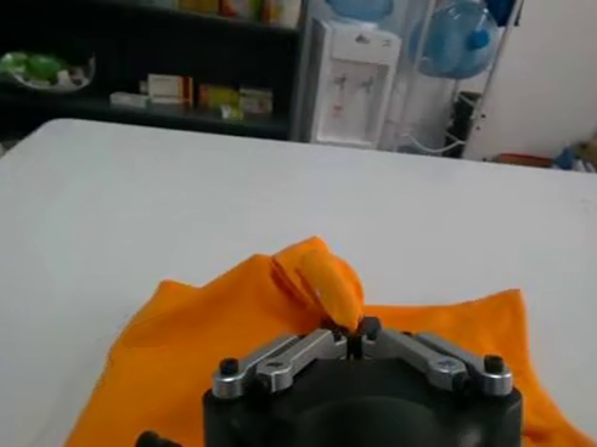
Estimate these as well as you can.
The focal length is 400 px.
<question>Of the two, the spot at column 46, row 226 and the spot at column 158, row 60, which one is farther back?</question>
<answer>the spot at column 158, row 60</answer>
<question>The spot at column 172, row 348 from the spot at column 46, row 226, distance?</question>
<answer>~0.22 m</answer>
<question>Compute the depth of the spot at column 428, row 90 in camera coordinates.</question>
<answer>~1.97 m</answer>
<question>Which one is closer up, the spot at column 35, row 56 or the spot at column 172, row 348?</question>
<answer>the spot at column 172, row 348</answer>
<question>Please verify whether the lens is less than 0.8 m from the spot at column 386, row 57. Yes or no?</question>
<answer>no</answer>
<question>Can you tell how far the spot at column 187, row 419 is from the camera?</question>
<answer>~0.25 m</answer>
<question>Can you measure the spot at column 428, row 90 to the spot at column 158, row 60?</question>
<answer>~1.27 m</answer>
